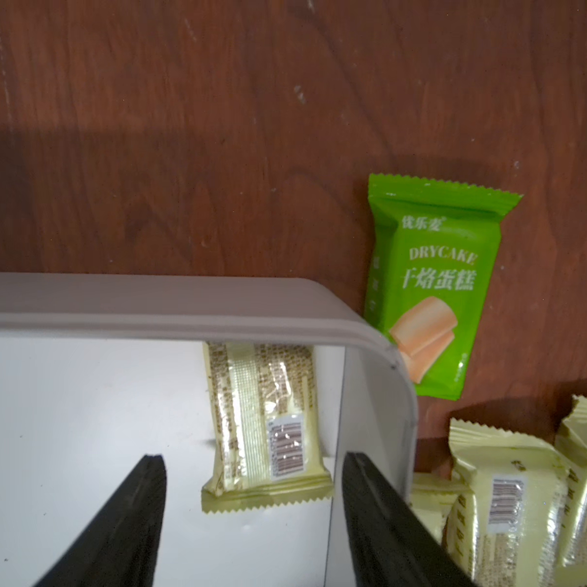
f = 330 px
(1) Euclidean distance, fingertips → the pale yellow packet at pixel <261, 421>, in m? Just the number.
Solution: 0.033
